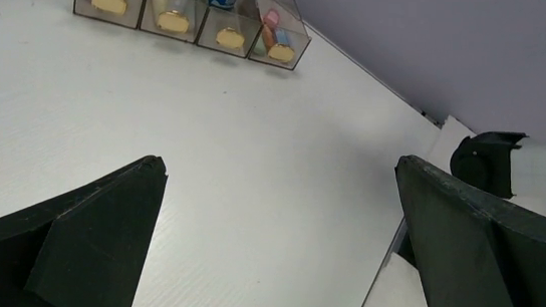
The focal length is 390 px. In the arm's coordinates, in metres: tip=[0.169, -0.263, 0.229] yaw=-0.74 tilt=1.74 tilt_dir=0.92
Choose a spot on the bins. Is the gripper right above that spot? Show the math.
Bins: at (232, 21)
Where the gripper would land: below the image
Gap right in the image ≈ -0.017 m
Gap up in the image ≈ 0.398 m
Image right, in the arm's axes = (cos(yaw), sin(yaw)) = (cos(-0.74), sin(-0.74)) = (0.738, -0.674)
Image up, in the arm's axes = (-sin(yaw), cos(yaw)) = (0.674, 0.738)
Move = gap right × image right + gap up × image up = -0.017 × (0.738, -0.674) + 0.398 × (0.674, 0.738) = (0.256, 0.305) m
New position = tip + move = (0.169, -0.263) + (0.256, 0.305) = (0.425, 0.042) m
Distance to move = √(0.256² + 0.305²) = 0.398 m
Lined up (within 0.02 m)? 0.398 ≥ 0.02, so no
